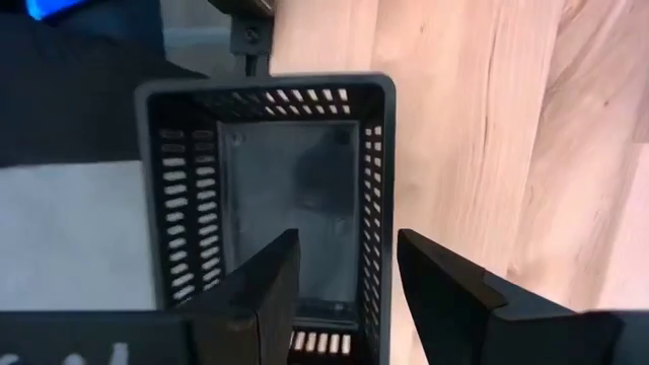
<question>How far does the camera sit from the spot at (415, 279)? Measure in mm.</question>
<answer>92</answer>
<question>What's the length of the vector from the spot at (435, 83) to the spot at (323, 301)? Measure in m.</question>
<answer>0.145</answer>
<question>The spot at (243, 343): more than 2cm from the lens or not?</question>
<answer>Yes.</answer>
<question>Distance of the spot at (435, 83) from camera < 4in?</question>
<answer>No.</answer>
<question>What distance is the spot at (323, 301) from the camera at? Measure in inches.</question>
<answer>8.2</answer>
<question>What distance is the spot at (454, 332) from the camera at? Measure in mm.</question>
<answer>72</answer>
